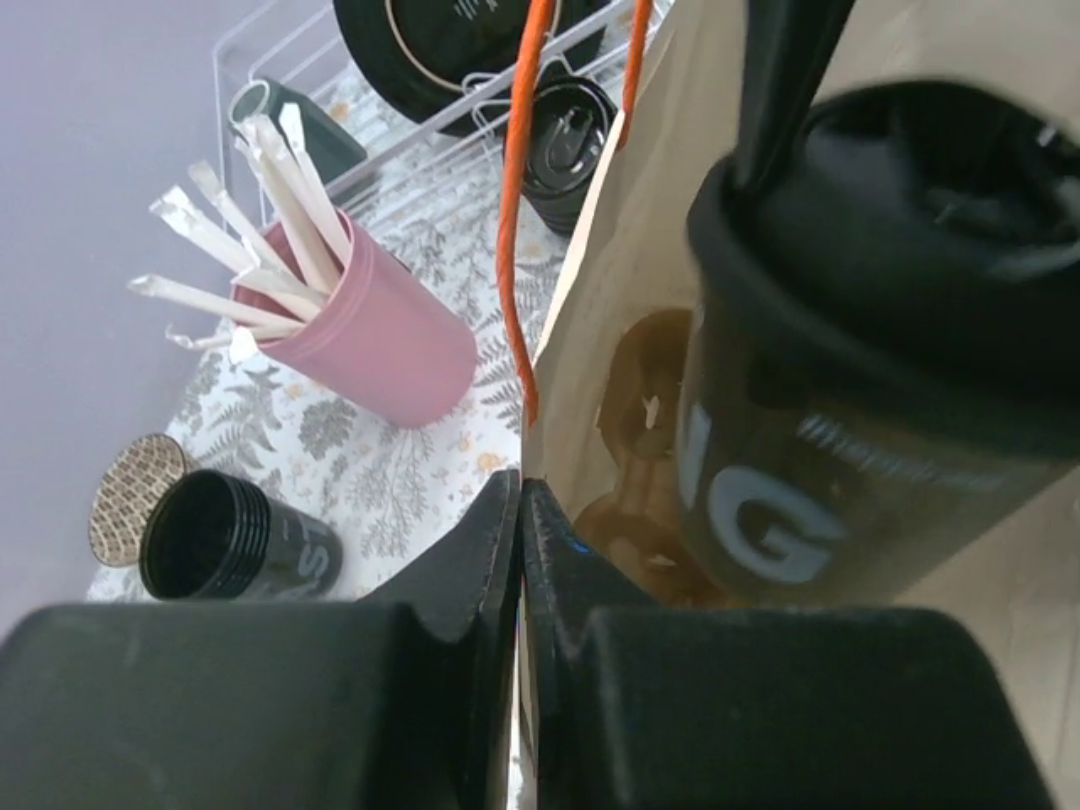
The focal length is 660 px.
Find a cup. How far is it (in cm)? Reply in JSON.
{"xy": [383, 345], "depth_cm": 44.7}
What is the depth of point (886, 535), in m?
0.13
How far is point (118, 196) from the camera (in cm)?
62.2
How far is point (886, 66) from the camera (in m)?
0.21
